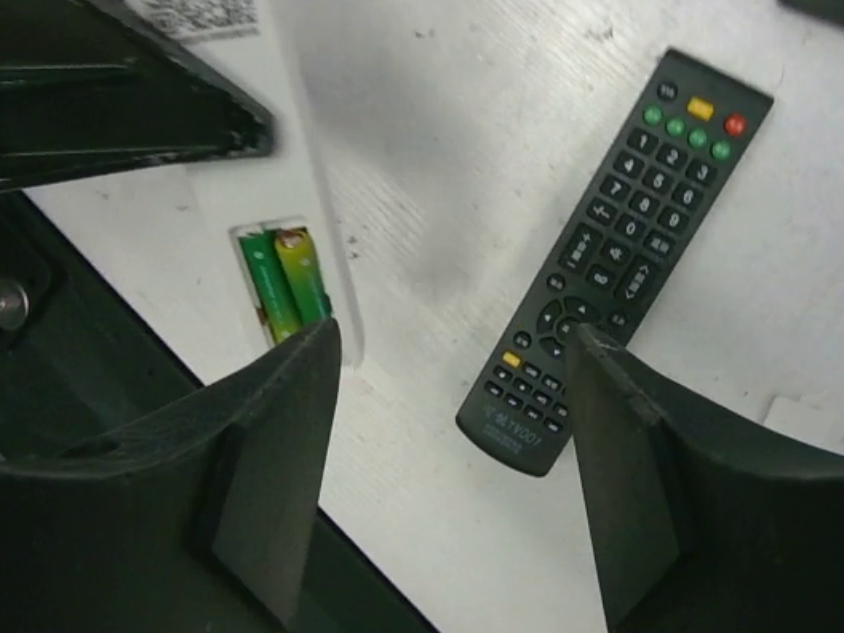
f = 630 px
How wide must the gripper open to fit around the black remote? 4.6 cm
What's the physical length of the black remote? 18.3 cm
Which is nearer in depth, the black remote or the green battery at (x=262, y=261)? the green battery
